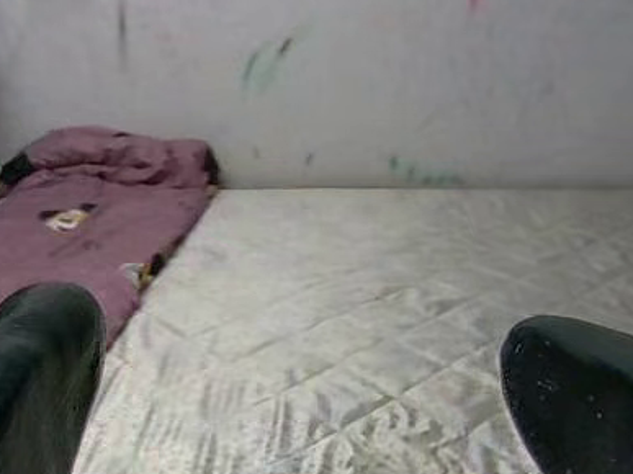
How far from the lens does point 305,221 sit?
1305 millimetres

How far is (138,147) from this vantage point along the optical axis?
140.7cm

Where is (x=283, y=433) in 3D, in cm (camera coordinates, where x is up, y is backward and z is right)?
(-21.3, -70.1, -3.6)

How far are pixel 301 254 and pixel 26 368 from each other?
3.546ft

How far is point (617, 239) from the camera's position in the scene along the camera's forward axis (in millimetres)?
1208

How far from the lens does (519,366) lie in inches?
3.93

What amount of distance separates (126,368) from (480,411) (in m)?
0.431

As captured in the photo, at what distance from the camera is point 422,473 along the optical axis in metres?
0.647

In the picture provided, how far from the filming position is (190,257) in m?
1.148

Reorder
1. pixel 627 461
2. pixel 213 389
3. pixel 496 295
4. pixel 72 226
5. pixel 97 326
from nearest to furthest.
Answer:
pixel 627 461 < pixel 97 326 < pixel 213 389 < pixel 496 295 < pixel 72 226

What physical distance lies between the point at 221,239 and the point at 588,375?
1156 millimetres

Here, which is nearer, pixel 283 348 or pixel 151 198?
pixel 283 348

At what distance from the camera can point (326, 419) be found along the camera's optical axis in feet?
2.383

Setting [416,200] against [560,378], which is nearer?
[560,378]

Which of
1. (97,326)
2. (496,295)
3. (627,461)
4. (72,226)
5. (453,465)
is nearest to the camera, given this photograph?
(627,461)

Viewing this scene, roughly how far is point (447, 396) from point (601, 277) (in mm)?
432

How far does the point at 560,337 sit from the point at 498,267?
1047 millimetres

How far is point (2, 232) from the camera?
1.185 m

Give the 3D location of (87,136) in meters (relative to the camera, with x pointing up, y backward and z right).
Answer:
(0.217, -1.428, -0.499)

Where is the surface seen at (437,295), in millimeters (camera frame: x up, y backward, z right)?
(-89, -1009, 179)

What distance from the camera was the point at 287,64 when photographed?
1.423 m

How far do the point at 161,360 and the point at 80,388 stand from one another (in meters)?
0.776

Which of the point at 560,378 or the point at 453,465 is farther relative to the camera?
the point at 453,465
